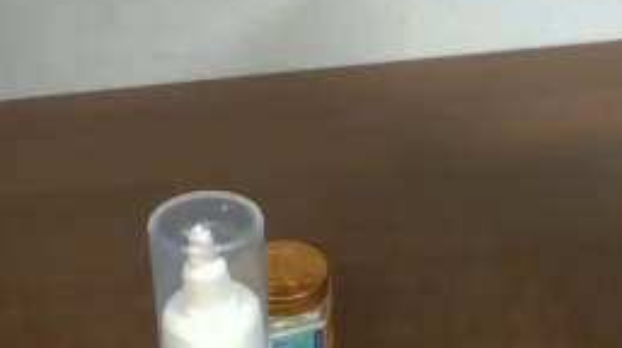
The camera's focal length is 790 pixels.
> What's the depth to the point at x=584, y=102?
562 mm.
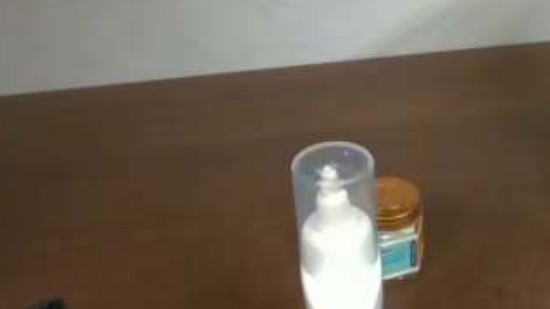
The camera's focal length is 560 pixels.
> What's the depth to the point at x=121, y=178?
486 mm.
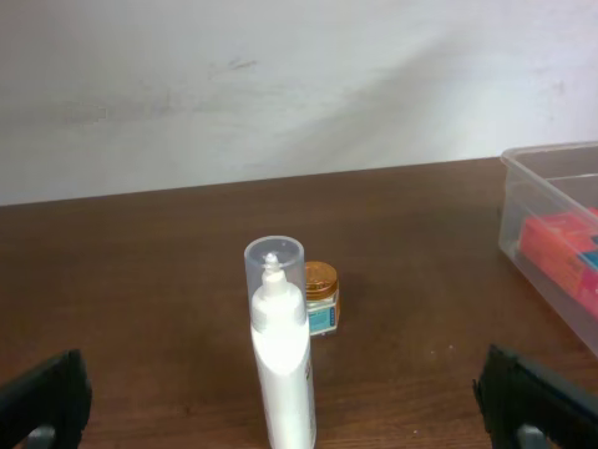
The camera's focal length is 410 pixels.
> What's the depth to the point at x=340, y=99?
583 mm.
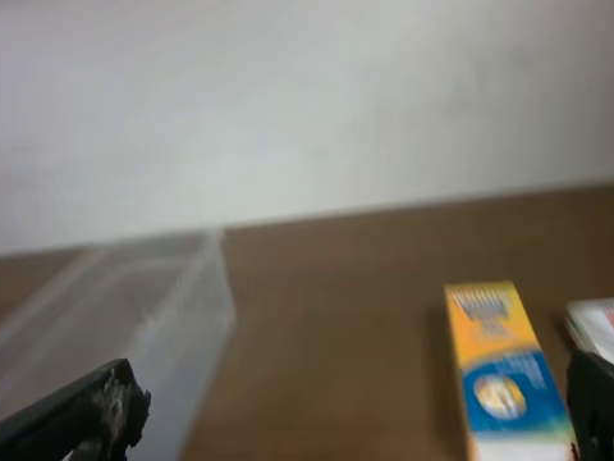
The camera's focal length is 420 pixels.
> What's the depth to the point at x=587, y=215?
487 mm.
